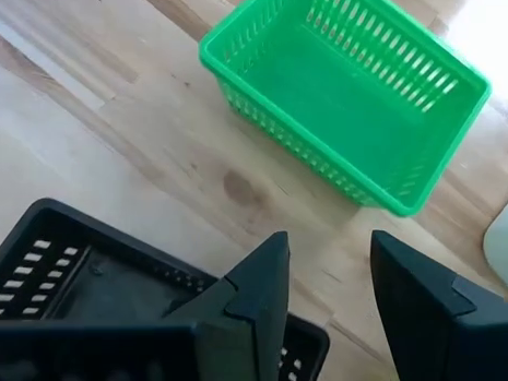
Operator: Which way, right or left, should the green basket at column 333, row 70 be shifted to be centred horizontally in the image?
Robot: left
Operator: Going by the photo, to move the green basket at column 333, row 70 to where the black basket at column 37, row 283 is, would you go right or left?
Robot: left
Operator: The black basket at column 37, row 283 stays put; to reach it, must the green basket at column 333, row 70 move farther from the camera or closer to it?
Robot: closer
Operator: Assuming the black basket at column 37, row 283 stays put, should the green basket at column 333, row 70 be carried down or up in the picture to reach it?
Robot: down
